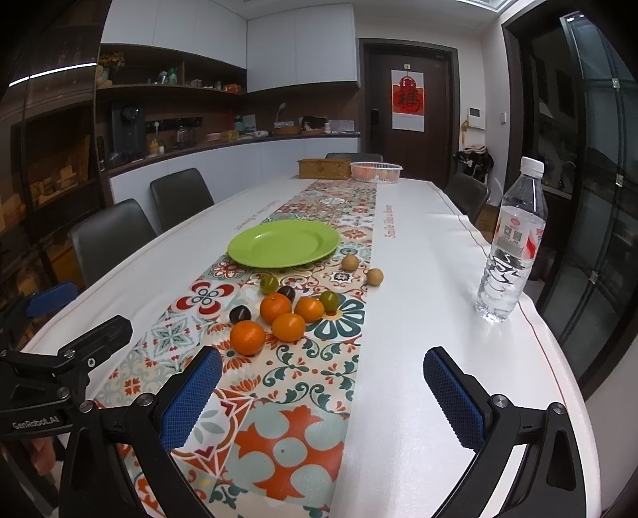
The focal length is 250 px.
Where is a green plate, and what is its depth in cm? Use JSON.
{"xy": [284, 243], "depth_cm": 49.3}
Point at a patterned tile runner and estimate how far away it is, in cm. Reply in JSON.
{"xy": [262, 452], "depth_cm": 16.2}
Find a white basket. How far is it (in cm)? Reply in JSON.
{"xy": [364, 171], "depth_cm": 106.7}
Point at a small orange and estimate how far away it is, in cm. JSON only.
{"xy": [247, 333], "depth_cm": 24.7}
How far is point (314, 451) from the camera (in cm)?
16.5
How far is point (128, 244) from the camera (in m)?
0.756
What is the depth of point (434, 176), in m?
2.247
